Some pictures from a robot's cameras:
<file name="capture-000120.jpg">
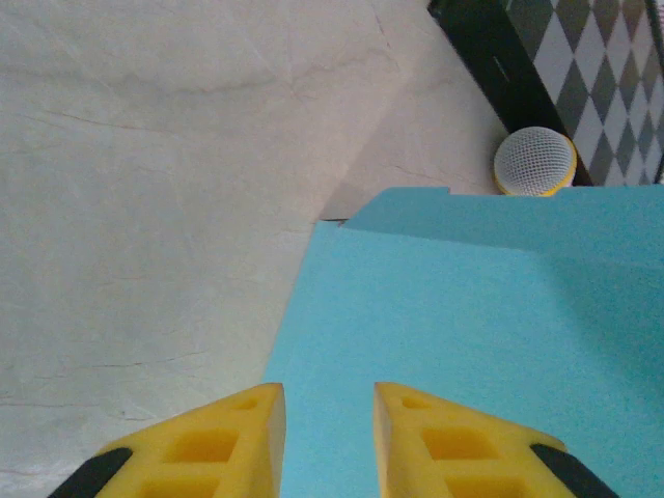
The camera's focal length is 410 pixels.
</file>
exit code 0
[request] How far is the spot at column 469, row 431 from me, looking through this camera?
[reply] In this image, the depth of the spot at column 469, row 431 is roughly 3 inches.
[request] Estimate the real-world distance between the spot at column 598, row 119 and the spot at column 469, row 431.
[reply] The distance separating the spot at column 598, row 119 and the spot at column 469, row 431 is roughly 13 inches.
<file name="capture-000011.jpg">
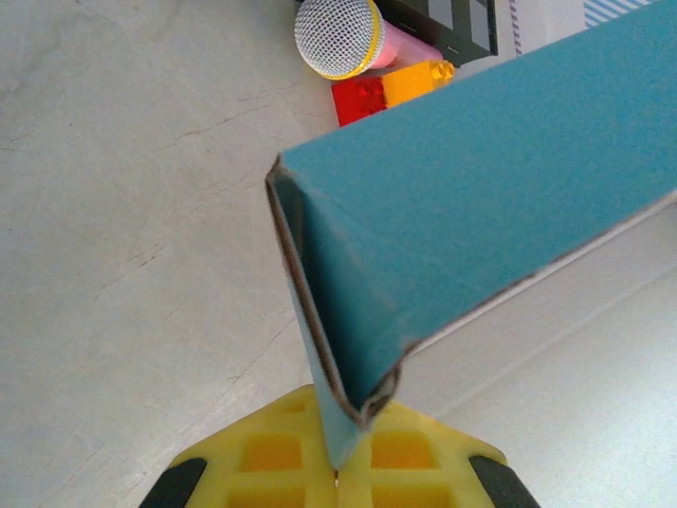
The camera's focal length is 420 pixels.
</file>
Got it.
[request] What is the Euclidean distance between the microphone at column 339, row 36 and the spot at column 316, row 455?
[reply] The actual distance between the microphone at column 339, row 36 and the spot at column 316, row 455 is close to 9 inches.
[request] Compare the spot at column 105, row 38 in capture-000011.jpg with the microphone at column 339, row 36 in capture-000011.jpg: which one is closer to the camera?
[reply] The spot at column 105, row 38 in capture-000011.jpg and the microphone at column 339, row 36 in capture-000011.jpg differ in depth, and the closer of them is the spot at column 105, row 38 in capture-000011.jpg.
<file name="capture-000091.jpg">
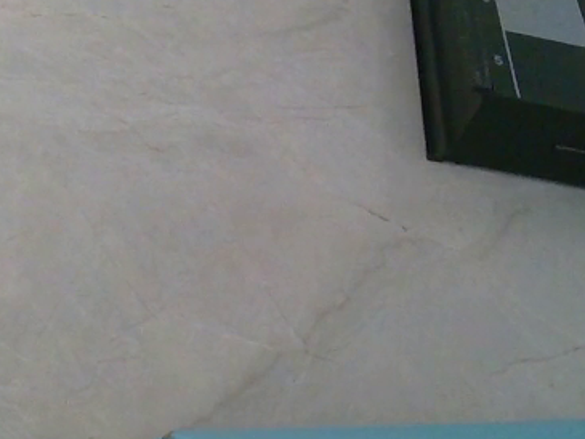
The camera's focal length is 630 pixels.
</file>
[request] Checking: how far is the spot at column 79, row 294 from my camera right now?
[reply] The spot at column 79, row 294 is at a depth of 8 inches.
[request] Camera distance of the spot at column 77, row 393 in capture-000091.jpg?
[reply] The distance from the camera to the spot at column 77, row 393 in capture-000091.jpg is 7 inches.
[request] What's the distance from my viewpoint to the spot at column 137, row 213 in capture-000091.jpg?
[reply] The range from the camera to the spot at column 137, row 213 in capture-000091.jpg is 9 inches.
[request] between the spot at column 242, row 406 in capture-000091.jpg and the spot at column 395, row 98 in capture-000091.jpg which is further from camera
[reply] As for the spot at column 242, row 406 in capture-000091.jpg and the spot at column 395, row 98 in capture-000091.jpg, the farther away is the spot at column 395, row 98 in capture-000091.jpg.
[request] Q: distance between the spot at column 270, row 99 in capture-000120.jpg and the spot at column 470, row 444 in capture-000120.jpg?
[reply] As the crow flies, the spot at column 270, row 99 in capture-000120.jpg to the spot at column 470, row 444 in capture-000120.jpg is 6 inches.
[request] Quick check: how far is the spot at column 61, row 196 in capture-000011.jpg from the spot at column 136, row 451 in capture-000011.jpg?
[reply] Straight-line distance, the spot at column 61, row 196 in capture-000011.jpg to the spot at column 136, row 451 in capture-000011.jpg: 4 inches.
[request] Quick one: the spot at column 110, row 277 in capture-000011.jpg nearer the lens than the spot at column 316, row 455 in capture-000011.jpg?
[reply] No.
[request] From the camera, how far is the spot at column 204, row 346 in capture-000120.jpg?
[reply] The z-distance from the camera to the spot at column 204, row 346 in capture-000120.jpg is 7 inches.
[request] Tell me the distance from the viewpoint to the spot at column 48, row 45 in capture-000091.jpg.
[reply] The distance from the camera to the spot at column 48, row 45 in capture-000091.jpg is 10 inches.
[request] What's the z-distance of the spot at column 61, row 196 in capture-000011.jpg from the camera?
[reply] The spot at column 61, row 196 in capture-000011.jpg has a depth from the camera of 6 inches.
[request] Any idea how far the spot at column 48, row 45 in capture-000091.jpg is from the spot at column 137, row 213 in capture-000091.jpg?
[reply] The actual distance between the spot at column 48, row 45 in capture-000091.jpg and the spot at column 137, row 213 in capture-000091.jpg is close to 4 inches.
